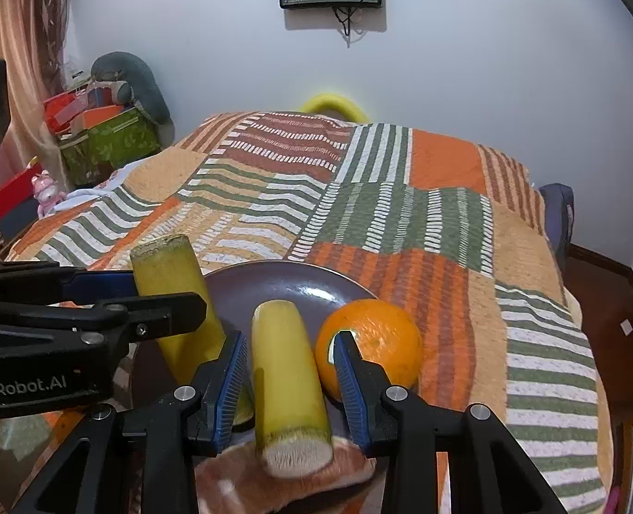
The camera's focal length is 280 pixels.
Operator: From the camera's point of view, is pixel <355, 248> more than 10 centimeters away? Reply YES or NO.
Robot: YES.
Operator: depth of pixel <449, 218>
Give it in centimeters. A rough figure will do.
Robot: 29
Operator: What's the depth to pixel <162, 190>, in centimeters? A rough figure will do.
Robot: 36
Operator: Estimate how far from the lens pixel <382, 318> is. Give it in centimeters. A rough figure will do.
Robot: 16
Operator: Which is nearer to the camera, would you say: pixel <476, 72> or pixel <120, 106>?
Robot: pixel <476, 72>
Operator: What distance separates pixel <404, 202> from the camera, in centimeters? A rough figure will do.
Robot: 33
